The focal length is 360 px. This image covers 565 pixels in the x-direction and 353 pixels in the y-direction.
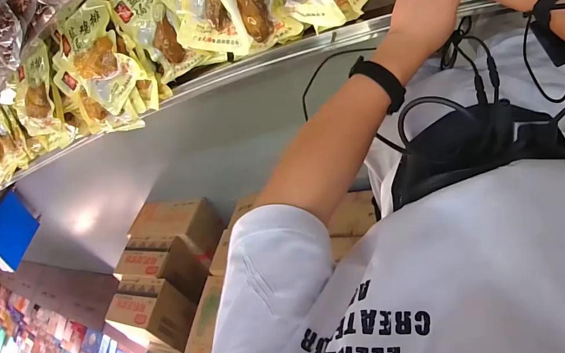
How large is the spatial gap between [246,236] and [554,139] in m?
0.31

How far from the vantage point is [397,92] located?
0.38 meters

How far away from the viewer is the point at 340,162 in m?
0.33

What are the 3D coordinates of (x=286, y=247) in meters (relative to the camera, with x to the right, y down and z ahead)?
(0.001, 0.057, 0.285)

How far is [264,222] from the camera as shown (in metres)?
0.30

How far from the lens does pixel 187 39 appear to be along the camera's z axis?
51.9 cm

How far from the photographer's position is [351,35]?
50.5 centimetres

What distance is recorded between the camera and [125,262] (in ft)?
6.46

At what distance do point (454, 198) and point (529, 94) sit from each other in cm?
28.7

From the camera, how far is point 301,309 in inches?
9.75

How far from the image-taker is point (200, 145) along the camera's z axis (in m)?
2.05

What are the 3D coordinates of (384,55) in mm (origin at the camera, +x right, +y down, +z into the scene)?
(112, -137, 376)

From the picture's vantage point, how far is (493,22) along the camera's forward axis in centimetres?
56.0

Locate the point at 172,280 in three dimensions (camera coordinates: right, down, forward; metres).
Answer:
(-0.581, 0.509, 1.679)
